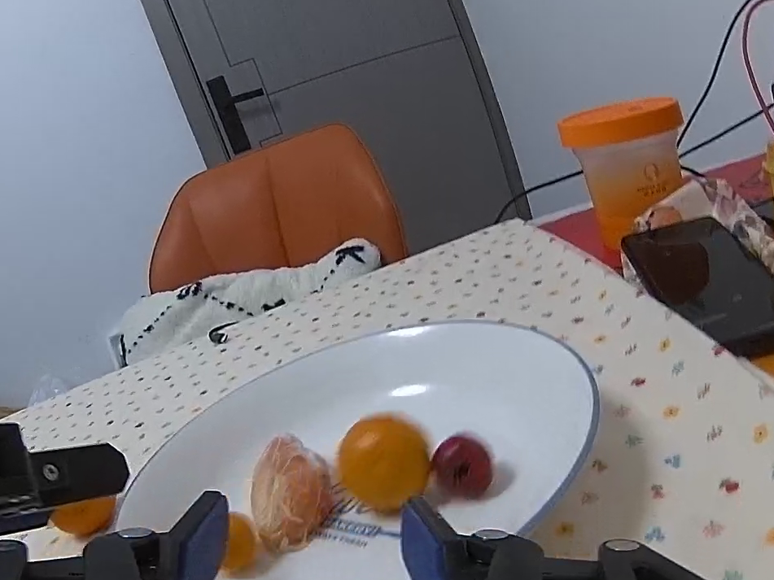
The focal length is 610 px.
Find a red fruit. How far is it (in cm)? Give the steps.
Pixel: (459, 464)
Endpoints: (443, 488), (485, 446)
Size in the image = √((485 − 443)² + (488 − 446)²) = 59 px
Actual size ≈ 2.3 cm
Distance from the camera = focal length × actual size ÷ size in the image = 610 × 2.3 ÷ 59 = 23.8 cm
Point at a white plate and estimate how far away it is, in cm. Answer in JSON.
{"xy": [513, 386], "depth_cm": 26.1}
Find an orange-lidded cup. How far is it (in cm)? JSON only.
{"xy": [627, 144], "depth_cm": 37.3}
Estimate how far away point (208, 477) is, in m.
0.29
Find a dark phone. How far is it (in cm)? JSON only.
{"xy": [690, 265], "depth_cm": 31.1}
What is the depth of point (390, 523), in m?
0.23
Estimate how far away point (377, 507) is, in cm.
23.8
